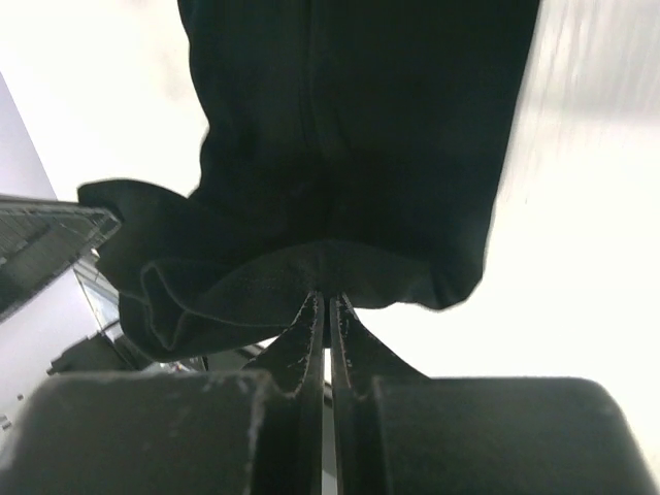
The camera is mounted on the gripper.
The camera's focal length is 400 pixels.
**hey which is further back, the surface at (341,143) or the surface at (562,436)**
surface at (341,143)

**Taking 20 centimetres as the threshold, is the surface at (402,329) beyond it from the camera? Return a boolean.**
true

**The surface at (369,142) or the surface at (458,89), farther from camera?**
surface at (369,142)

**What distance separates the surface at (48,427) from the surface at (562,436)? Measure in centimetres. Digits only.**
4.0

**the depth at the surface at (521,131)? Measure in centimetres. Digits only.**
19.4

